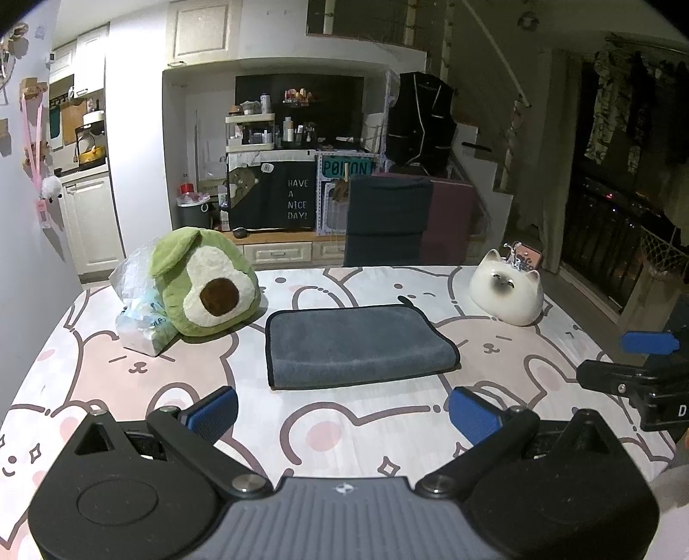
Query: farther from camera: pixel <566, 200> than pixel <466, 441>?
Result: Yes.
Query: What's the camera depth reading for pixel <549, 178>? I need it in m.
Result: 2.31
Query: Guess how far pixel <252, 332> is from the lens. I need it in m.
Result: 0.53
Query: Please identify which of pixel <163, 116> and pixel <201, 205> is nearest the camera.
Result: pixel <163, 116>
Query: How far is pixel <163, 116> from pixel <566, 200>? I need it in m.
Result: 3.19
